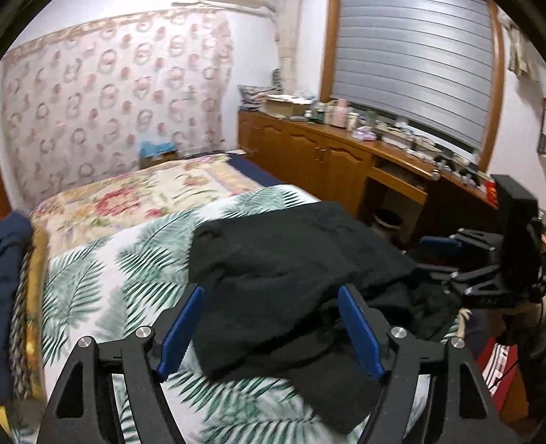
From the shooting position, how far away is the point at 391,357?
0.059m

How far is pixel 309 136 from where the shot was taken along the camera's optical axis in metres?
1.490

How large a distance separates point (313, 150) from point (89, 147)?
177.3 centimetres

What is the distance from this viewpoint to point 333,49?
1.446 m

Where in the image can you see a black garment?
(283, 277)

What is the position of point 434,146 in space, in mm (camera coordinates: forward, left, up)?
(1129, -1063, 511)

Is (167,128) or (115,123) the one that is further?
(167,128)

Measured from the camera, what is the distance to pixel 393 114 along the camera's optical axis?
1355 millimetres

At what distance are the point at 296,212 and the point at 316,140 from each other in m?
1.217

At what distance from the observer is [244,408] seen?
148 millimetres

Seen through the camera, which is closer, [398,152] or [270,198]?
[270,198]

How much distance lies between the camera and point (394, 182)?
1.133m

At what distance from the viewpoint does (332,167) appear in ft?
4.692

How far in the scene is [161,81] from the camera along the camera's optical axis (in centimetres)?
141.2

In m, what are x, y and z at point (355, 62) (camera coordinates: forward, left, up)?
(1.387, -0.676, 1.312)

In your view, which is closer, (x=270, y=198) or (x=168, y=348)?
(x=168, y=348)

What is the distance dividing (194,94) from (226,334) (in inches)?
78.82

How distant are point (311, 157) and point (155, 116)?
134.0 cm
